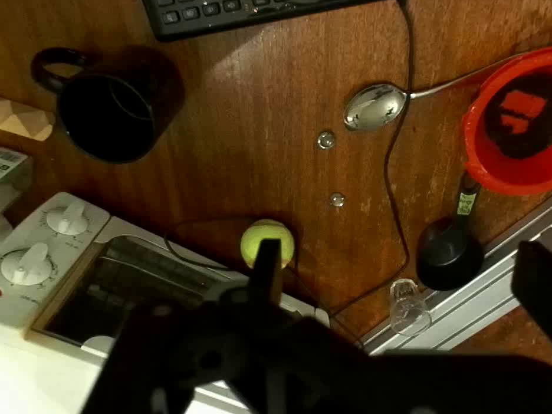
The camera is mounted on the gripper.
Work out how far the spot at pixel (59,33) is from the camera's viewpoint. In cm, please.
43.8 cm.

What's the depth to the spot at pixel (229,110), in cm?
46.5 cm.

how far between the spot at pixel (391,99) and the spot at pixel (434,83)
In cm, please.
5.0 cm.

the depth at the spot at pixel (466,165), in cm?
43.2 cm.

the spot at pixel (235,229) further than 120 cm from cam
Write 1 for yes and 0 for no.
0

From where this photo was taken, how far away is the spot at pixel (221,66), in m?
0.440 m.

